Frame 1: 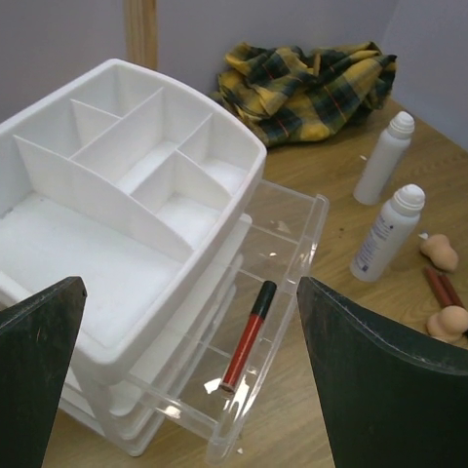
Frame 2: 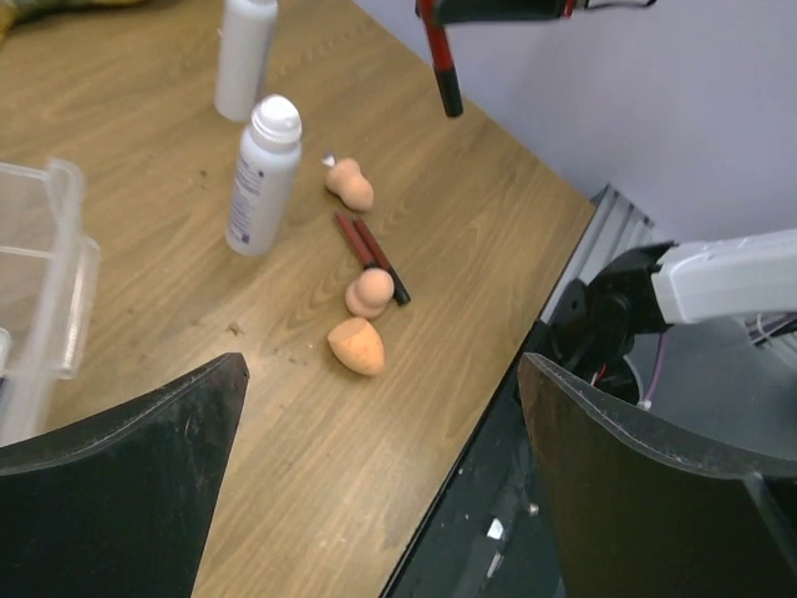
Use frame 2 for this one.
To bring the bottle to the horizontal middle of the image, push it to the right.
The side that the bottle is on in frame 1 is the right.
